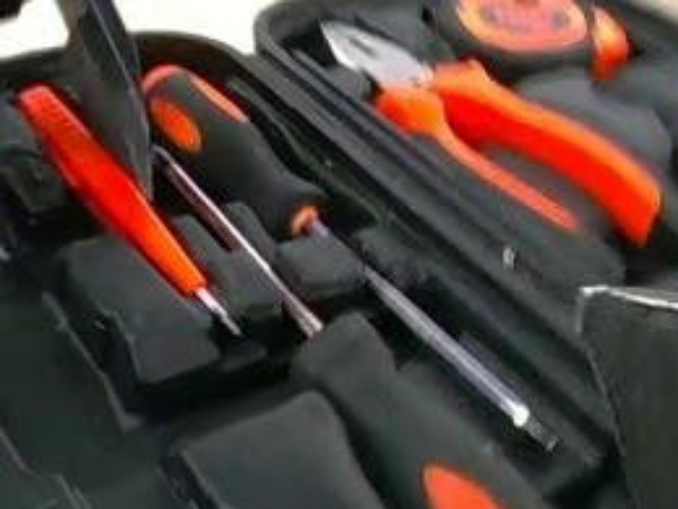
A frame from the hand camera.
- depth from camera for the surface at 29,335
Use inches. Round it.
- ~10 inches
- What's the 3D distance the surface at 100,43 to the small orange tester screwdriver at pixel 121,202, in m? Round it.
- ~0.04 metres
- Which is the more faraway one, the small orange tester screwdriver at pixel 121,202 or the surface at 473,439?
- the small orange tester screwdriver at pixel 121,202
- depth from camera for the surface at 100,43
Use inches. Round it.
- ~11 inches
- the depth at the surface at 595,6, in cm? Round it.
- ~39 centimetres
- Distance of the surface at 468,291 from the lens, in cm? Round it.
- ~26 centimetres
